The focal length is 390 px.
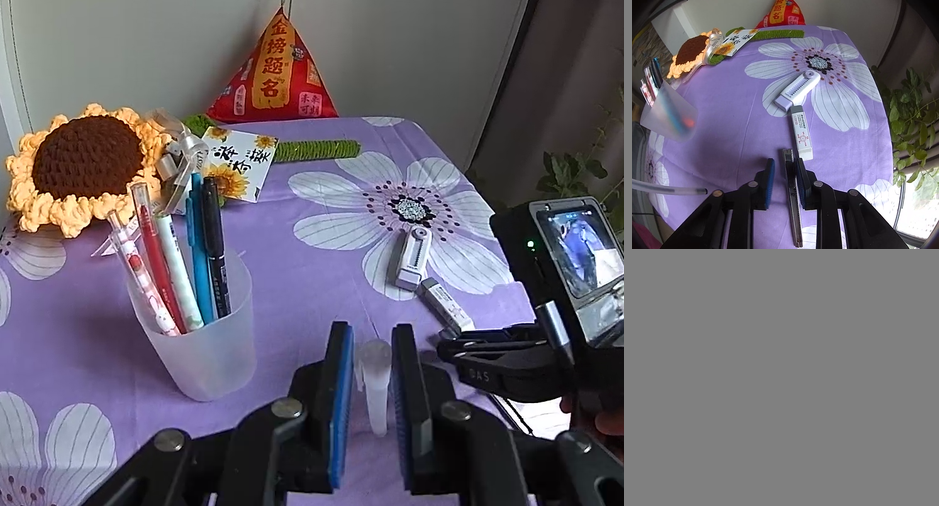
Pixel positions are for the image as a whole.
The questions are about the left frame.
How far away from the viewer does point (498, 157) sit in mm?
940

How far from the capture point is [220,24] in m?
0.58

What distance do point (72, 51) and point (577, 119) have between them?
102.9cm

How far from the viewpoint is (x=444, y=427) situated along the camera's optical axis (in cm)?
7.4

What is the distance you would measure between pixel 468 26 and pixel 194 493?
89.5cm

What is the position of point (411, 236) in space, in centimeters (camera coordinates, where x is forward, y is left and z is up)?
(37.2, -9.7, 1.6)

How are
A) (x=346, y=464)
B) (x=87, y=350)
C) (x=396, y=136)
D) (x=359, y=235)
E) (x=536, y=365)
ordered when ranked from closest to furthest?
(x=536, y=365)
(x=346, y=464)
(x=87, y=350)
(x=359, y=235)
(x=396, y=136)

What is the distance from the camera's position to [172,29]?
558 millimetres

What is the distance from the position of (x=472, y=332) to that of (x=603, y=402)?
0.515 ft

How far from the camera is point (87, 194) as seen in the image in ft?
1.09

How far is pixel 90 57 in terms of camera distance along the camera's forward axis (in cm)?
54.0

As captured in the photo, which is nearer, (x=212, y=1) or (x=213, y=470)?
(x=213, y=470)

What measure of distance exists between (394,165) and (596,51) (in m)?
0.57

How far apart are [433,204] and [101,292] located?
36.7 cm

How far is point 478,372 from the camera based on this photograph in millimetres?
195

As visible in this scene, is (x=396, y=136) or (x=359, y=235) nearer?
(x=359, y=235)

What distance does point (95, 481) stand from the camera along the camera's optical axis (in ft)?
0.66

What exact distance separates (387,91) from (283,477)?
0.82 m

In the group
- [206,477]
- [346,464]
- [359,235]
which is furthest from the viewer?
[359,235]

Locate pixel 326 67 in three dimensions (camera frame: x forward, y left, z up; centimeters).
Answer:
(69.5, -1.9, 36.4)

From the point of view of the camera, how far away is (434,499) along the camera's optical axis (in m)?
0.21

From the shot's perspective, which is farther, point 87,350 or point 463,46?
point 463,46

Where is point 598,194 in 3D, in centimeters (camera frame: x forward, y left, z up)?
(56.9, -52.9, 10.8)
